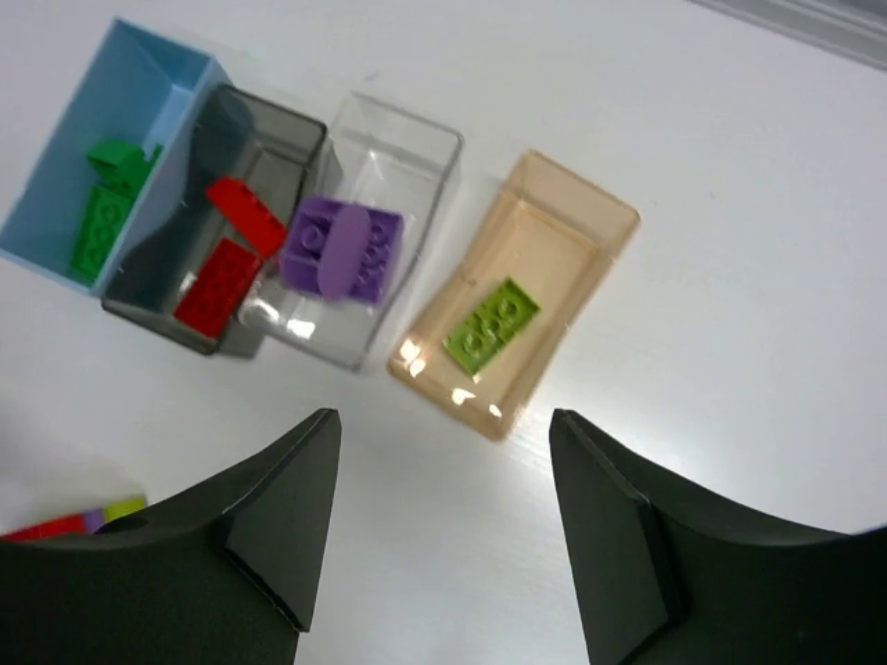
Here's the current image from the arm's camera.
(1) From this photo, how wide is the lime brick at x=488, y=323 (inches)? Leave out the unit.
Solution: 1.3
(2) Figure out the length of the orange bin at x=581, y=208. Answer in inches. Leave out the unit.
Solution: 6.8
(3) What depth would a depth sensor at the camera report for the purple brick at x=345, y=248 (inches)? Leave out the unit.
Solution: 13.3
(4) The lime brick at x=488, y=323 — real length (inches)? Leave out the unit.
Solution: 2.5
(5) Find the depth of the orange bin at x=581, y=208. Answer in inches. Leave out the unit.
Solution: 13.8
(6) Does the orange bin at x=581, y=208 measure less than 1.6in from side to side? Answer yes or no.
Solution: no
